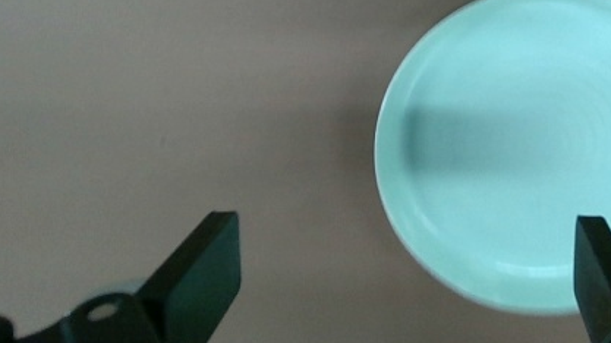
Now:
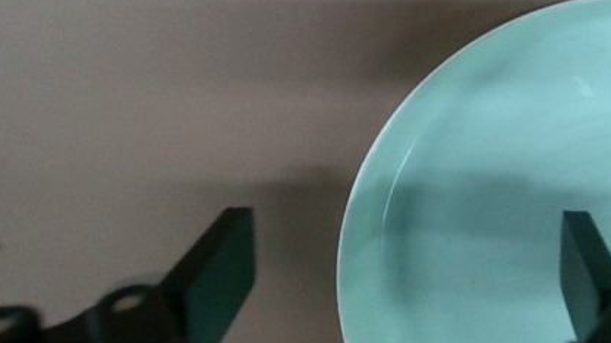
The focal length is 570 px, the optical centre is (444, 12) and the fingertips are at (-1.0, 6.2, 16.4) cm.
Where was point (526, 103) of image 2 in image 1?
[484, 52]
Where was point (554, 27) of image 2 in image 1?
[499, 6]
